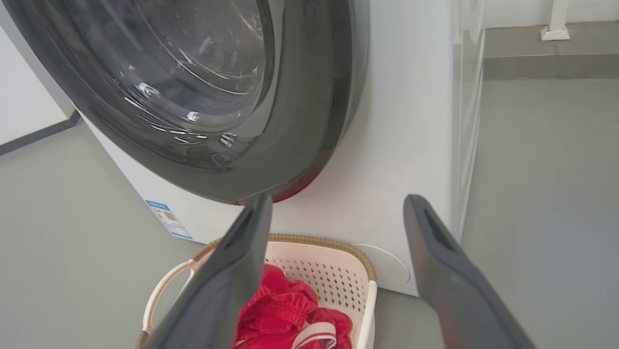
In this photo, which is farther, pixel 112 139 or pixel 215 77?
pixel 112 139

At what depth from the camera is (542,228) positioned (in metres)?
0.52

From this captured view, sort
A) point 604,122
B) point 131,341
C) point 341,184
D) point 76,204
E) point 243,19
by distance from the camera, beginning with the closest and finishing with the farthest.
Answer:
point 243,19
point 341,184
point 131,341
point 604,122
point 76,204

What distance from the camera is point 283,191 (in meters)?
0.37

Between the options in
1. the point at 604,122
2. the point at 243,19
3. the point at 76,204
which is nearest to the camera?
the point at 243,19

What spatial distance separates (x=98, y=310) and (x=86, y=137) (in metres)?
0.95

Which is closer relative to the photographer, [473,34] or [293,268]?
[473,34]

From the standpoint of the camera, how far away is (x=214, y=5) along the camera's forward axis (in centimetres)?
33.6

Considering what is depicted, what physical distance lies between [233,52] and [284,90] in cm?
12.0

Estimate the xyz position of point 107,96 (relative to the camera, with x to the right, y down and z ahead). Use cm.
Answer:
(-26.4, -10.2, 43.8)

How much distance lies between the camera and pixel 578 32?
2.769 ft

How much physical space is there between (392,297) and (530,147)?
1.470 feet

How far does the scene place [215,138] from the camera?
39.4 centimetres

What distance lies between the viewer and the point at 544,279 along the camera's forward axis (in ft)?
1.49

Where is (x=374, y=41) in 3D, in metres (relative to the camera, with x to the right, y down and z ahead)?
(0.052, -0.105, 0.253)

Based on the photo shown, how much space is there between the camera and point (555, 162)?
2.011 feet

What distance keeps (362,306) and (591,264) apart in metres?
0.34

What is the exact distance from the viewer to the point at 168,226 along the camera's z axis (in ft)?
2.27

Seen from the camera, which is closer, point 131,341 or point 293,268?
point 293,268

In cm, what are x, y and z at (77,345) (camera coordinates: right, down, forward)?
(-39.7, 29.3, 59.4)

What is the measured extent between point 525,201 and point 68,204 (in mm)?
1144

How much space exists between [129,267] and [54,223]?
14.64 inches

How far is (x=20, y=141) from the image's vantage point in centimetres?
137.3
